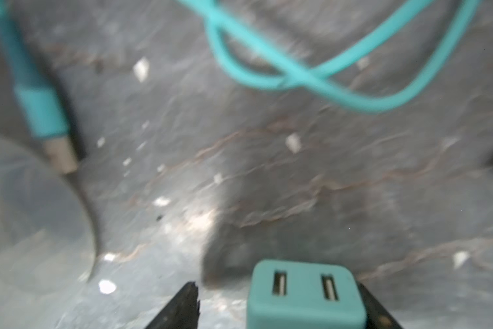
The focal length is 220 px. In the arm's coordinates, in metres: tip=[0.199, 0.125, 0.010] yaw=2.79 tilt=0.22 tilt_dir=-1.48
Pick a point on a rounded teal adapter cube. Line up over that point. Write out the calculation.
Rounded teal adapter cube: pixel (306, 316)
Where the gripper would land: (278, 285)
Error right in the picture ≈ 0.011 m
Error up in the picture ≈ 0.014 m (measured in the arm's xy plane; from this camera angle, the point appears below the landing spot)
Picture right, in the arm's axes = (cos(yaw), sin(yaw)) = (cos(2.79), sin(2.79)) = (-0.939, 0.344)
Picture up, in the arm's axes = (-sin(yaw), cos(yaw)) = (-0.344, -0.939)
Move = error right * picture right + error up * picture up = 0.011 * (-0.939, 0.344) + 0.014 * (-0.344, -0.939) = (-0.015, -0.009) m
New position = tip + move = (0.199, 0.125) + (-0.015, -0.009) = (0.184, 0.116) m
Length of the move = sqrt((-0.015)^2 + (-0.009)^2) = 0.017 m
Lined up before the move (within 0.02 m)? 0.017 < 0.02, so yes
